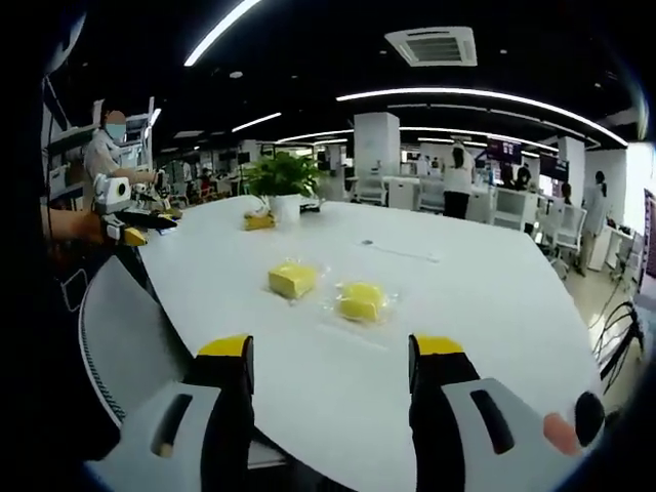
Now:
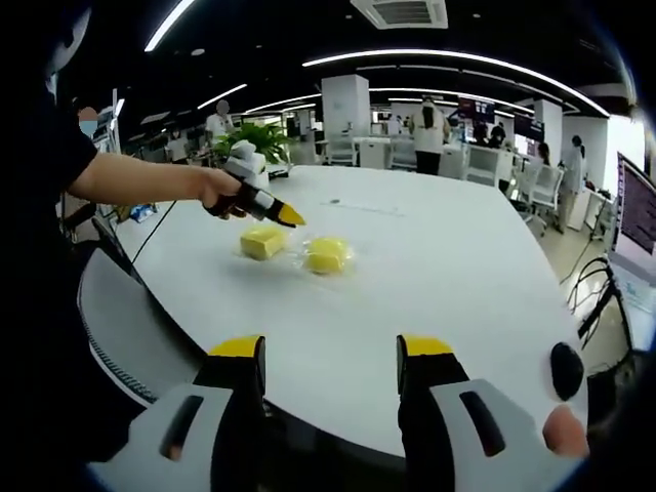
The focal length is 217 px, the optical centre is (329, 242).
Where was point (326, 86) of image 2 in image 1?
[358, 122]
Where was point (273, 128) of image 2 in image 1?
[307, 160]
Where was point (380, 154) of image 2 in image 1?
[409, 194]
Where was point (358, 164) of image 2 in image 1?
[386, 204]
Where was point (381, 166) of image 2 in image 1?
[410, 207]
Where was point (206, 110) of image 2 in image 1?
[240, 134]
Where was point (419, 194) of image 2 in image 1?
[451, 239]
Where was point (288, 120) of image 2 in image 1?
[319, 153]
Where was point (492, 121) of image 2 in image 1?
[519, 162]
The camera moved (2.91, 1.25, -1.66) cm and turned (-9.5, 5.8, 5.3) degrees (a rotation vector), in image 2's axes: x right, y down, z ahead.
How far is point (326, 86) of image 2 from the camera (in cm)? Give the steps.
Match in image 1: (358, 122)
Lens distortion: too large to triangulate
Estimated depth ≈ 469.2 cm
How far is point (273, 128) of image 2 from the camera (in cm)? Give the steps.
Match in image 1: (307, 160)
Lens distortion: too large to triangulate
Estimated depth ≈ 87.1 cm
